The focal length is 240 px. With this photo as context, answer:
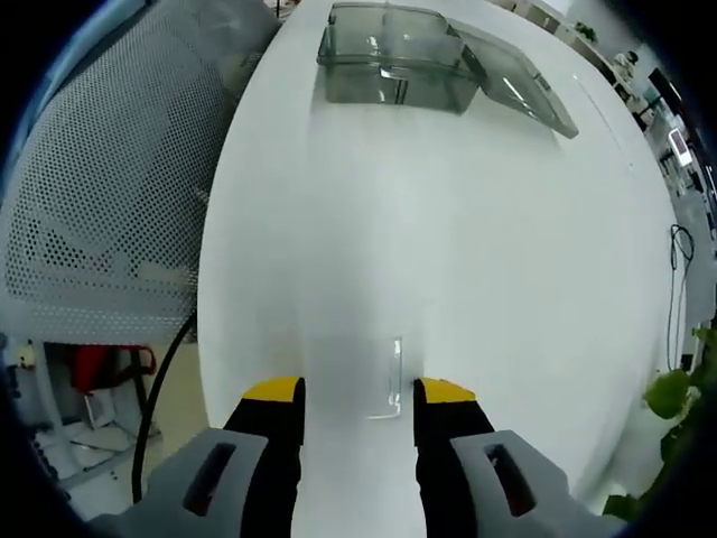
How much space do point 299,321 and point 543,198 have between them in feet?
0.677

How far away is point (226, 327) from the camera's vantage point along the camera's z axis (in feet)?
0.424

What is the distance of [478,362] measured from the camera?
0.127m

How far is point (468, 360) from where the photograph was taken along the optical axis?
0.418 feet

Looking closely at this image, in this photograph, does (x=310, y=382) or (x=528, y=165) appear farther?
(x=528, y=165)

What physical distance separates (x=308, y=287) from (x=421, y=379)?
0.080 m

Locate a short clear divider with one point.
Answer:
[391, 374]

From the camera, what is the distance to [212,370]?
12.5 centimetres

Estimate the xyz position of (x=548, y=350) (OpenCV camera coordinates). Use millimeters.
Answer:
(140, 56, 127)

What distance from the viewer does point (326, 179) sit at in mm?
143

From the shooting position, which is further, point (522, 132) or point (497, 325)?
point (522, 132)

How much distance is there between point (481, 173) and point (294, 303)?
0.511 ft

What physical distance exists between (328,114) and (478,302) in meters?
0.171

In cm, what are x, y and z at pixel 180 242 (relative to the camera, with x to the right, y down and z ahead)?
(-13.3, -2.4, 13.9)

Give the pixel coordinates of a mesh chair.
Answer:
[101,167]

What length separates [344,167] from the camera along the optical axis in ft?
0.474

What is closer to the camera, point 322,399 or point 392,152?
point 322,399

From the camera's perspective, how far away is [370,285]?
134 millimetres

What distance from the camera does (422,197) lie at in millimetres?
142

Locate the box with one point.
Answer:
[399,63]
